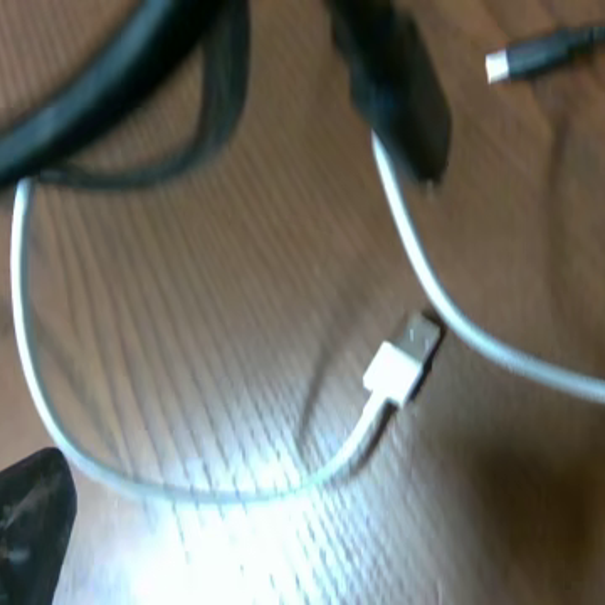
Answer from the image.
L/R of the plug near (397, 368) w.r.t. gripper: right
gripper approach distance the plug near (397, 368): 74 mm
